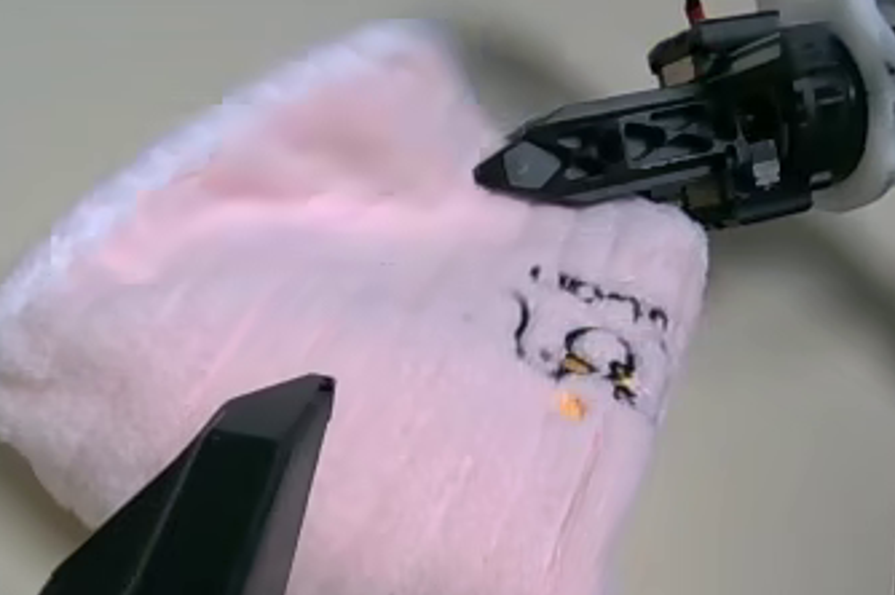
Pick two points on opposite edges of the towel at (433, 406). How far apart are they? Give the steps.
True size: about 13.2 cm
Opposite edges: (121, 174), (614, 540)
Size in the image = sqrt((614 - 121)^2 + (540 - 174)^2) = 614 px
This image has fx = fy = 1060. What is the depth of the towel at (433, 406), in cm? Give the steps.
Depth = focal length * true size / size in the image = 1060 * 13.2 / 614 = 22.8 cm
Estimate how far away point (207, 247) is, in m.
0.230
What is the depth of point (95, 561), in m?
0.082
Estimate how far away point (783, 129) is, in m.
0.315
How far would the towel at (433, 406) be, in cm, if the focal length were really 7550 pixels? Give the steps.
Depth = focal length * true size / size in the image = 7550 * 13.2 / 614 = 162.3 cm
